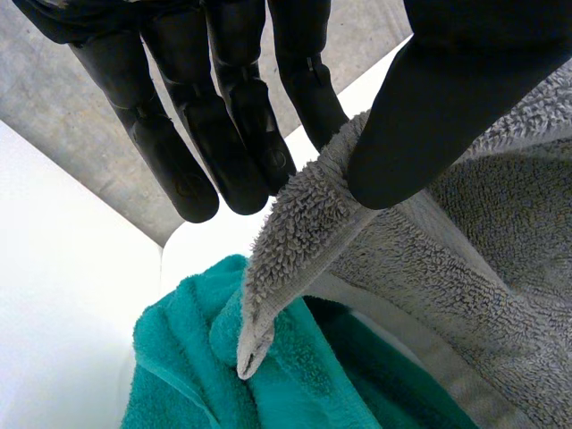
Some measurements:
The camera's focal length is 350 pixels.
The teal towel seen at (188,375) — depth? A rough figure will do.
10 inches
